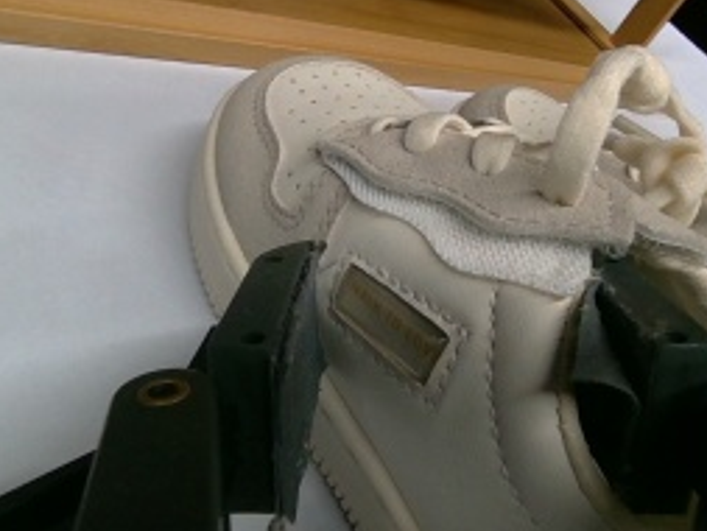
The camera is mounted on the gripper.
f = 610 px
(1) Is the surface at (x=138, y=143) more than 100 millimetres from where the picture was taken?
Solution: yes
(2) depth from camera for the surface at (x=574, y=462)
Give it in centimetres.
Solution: 7.5 centimetres
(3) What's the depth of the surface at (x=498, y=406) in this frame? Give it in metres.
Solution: 0.080 metres
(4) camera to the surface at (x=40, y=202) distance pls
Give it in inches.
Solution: 5.5 inches
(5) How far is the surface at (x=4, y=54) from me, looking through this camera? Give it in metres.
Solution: 0.166 metres
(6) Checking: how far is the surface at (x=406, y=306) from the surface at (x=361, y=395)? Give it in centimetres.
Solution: 1.7 centimetres
